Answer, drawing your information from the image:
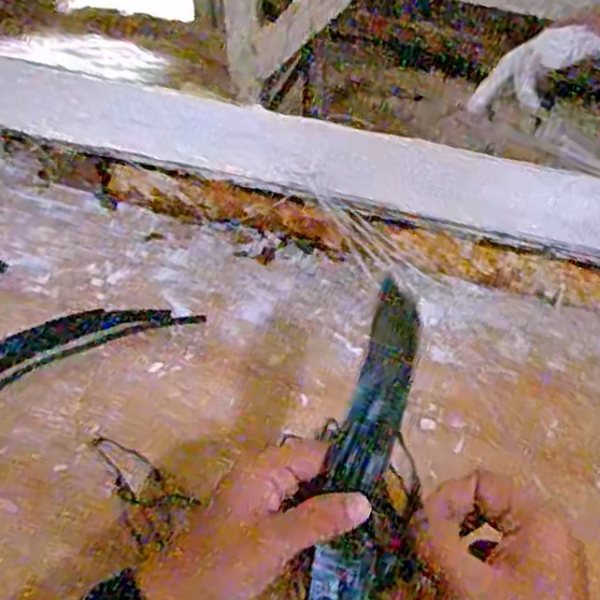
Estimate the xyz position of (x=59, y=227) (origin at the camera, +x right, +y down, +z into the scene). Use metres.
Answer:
(-0.205, -0.065, 0.641)

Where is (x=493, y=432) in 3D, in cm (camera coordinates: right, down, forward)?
(13.8, 9.3, 50.3)

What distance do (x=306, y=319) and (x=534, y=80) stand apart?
30.3 centimetres

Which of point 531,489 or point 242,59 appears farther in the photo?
point 242,59

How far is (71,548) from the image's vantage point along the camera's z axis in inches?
17.16

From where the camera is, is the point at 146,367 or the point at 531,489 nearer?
the point at 531,489

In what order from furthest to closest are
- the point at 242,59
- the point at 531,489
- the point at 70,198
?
the point at 242,59 → the point at 70,198 → the point at 531,489

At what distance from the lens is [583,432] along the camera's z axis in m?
0.50

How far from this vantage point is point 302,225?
0.62 metres

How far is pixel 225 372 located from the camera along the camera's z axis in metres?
0.53

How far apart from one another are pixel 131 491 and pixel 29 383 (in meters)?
0.11

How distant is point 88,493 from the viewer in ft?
1.50

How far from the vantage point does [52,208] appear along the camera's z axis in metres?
0.66

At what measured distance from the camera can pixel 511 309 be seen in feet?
1.90

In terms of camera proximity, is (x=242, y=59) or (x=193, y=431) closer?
(x=193, y=431)

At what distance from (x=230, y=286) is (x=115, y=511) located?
0.20 metres

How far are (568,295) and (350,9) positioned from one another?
41.71 inches

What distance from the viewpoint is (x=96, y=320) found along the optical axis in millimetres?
559

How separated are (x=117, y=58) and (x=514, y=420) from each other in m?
2.50

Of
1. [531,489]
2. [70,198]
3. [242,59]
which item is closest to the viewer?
[531,489]

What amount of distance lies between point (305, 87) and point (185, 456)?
1205mm

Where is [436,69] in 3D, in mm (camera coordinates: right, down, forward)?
(293, -491, 1467)

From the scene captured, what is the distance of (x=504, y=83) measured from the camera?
24.92 inches
